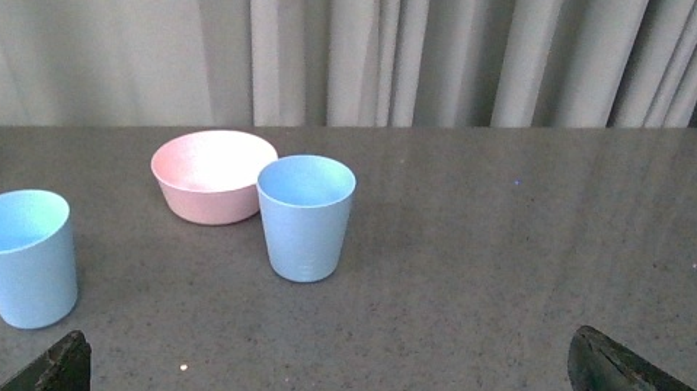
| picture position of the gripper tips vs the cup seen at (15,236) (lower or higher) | lower |
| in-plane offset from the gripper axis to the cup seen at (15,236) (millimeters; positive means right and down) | [-209, 163] |
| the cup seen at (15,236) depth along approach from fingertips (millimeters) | 294 |
